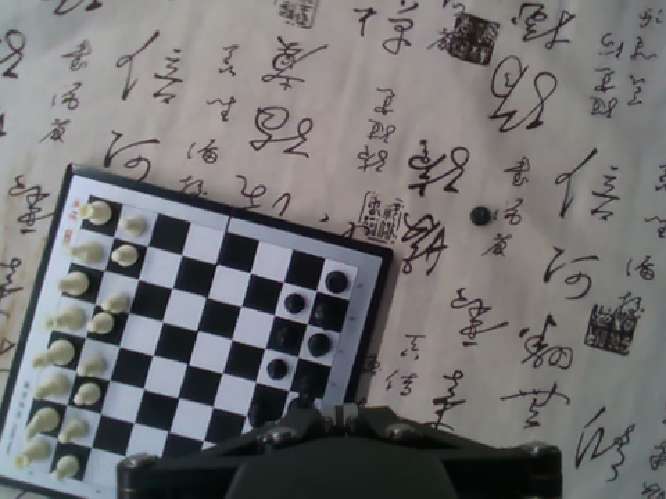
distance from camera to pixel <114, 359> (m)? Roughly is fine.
0.40 meters

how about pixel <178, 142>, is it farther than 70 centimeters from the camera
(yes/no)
No

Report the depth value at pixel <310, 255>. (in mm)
397 millimeters

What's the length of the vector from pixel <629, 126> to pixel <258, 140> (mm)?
235 millimeters

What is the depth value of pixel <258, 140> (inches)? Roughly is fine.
16 inches

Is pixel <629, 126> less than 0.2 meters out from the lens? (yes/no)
No

